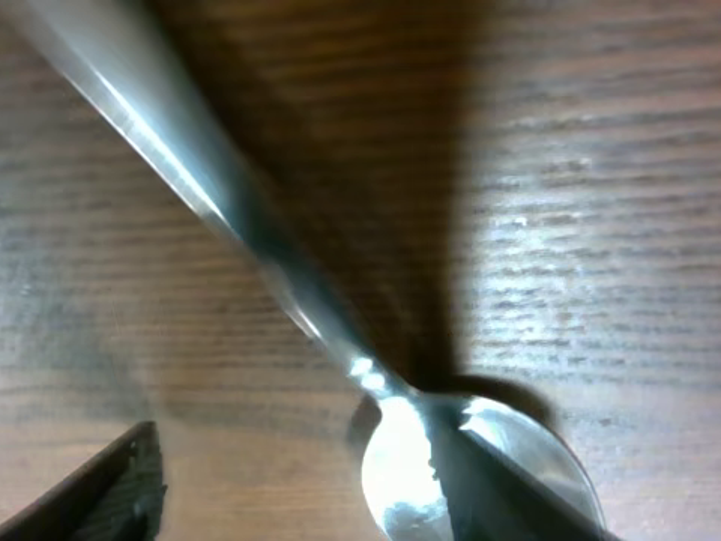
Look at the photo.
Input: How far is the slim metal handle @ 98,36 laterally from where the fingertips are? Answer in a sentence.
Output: The left/right displacement of the slim metal handle @ 98,36 relative to the tool tip is 2.2 cm left.
